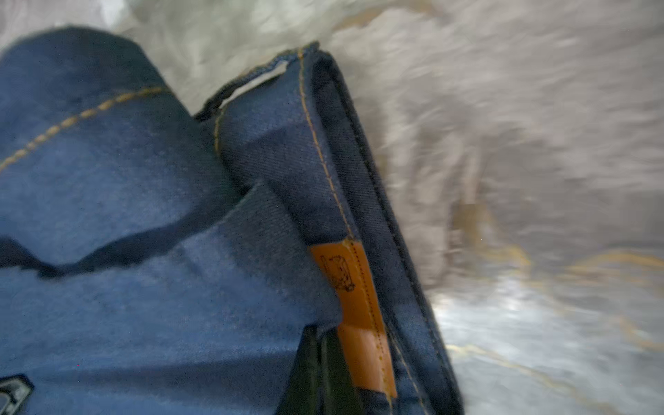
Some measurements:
- Is point (x=427, y=101) at less than 0.2 m from the camera? True or false?
- true
- What is the direct line distance between point (x=556, y=13) and point (x=406, y=222)?
- 0.071 m
- What depth would a depth sensor at the camera report for point (x=483, y=184)?
- 0.081 m
- Which lies at a shorter distance from the camera: point (x=556, y=13) or point (x=477, y=388)?
- point (x=556, y=13)
- Taking depth into account, what's the distance between point (x=483, y=184) and point (x=456, y=230)?
- 0.018 m
- Looking at this photo, what's the depth of point (x=456, y=230)?
- 0.088 m
- What's the camera's distance to point (x=528, y=284)?
- 0.082 m
